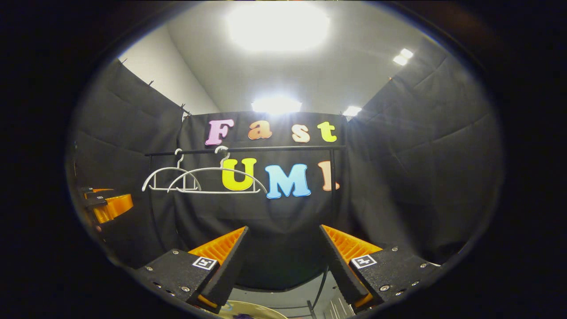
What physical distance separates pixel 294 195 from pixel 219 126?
100.8 cm

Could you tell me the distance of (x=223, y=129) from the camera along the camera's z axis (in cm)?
124.1

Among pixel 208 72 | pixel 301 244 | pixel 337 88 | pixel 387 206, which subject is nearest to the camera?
pixel 387 206

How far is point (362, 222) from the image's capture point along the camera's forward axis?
0.77 m

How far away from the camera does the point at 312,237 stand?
0.92 meters

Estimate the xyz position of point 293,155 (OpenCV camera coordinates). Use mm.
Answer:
(72, -73, 1204)

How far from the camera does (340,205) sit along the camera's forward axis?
41.23 inches

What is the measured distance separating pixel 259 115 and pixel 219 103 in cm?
233.6

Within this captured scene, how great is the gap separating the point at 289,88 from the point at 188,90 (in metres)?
2.09

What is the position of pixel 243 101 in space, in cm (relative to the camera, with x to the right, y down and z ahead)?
(-96.5, -164.3, 299.0)

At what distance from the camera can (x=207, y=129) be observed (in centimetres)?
122.3

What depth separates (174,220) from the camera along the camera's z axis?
815 mm

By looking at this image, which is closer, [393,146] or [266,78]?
[393,146]

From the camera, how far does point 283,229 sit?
910mm

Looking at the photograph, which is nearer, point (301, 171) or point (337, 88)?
point (301, 171)

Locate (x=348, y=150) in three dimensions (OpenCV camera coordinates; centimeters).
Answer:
(59.6, -12.6, 122.2)

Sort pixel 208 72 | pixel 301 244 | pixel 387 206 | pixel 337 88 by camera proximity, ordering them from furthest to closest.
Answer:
pixel 337 88 > pixel 208 72 > pixel 301 244 > pixel 387 206

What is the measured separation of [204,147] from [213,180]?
37.5cm

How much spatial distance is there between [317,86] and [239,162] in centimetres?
242.0

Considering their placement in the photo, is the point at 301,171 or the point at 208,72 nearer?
the point at 301,171

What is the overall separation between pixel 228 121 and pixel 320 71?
6.492 ft

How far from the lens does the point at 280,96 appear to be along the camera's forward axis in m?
2.86

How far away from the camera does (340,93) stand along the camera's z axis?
2570 mm
